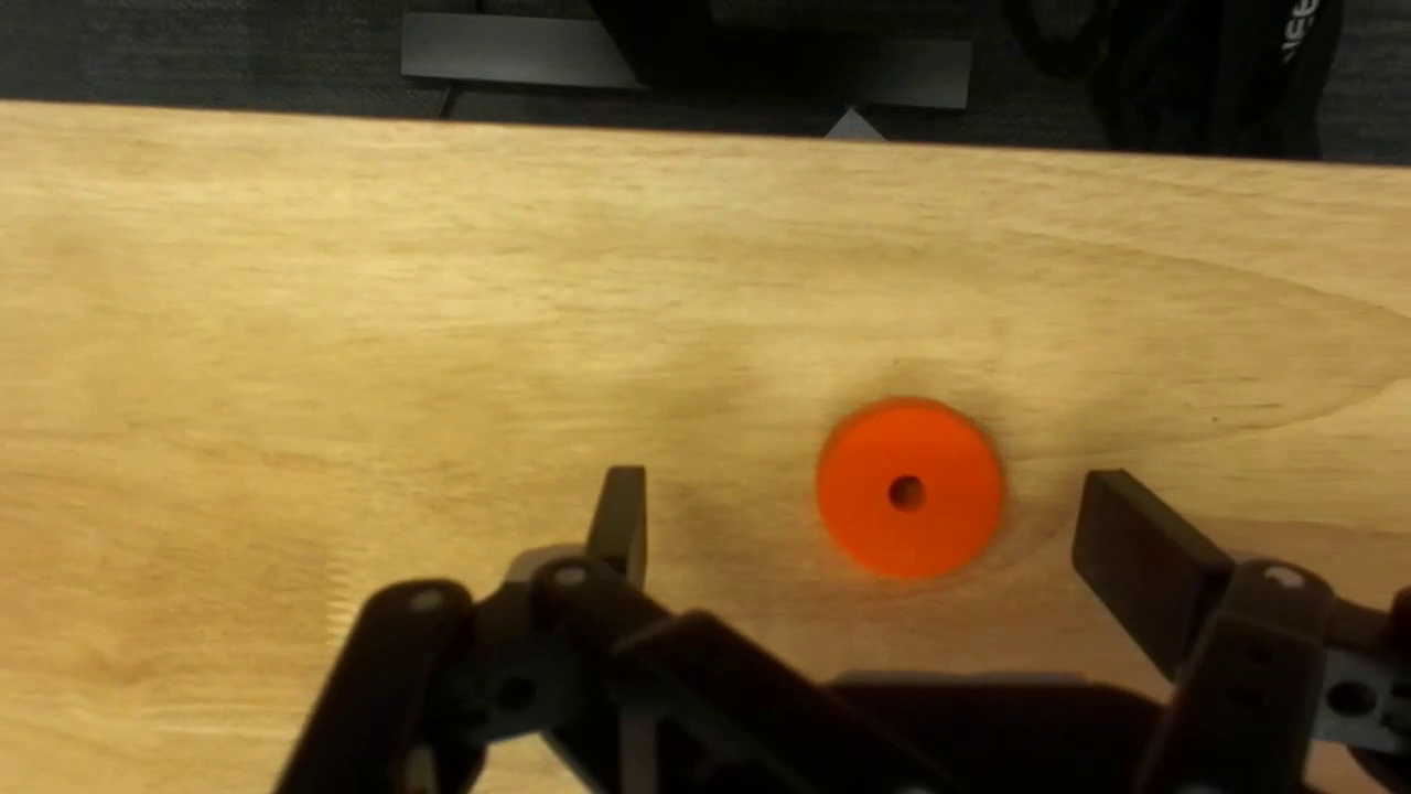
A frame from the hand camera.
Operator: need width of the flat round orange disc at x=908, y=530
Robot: approximately 4 centimetres
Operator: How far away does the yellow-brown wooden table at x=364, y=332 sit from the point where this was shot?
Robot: approximately 18 centimetres
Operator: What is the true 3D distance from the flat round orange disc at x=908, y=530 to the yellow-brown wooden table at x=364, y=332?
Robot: approximately 13 centimetres
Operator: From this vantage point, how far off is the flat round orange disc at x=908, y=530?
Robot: approximately 16 centimetres
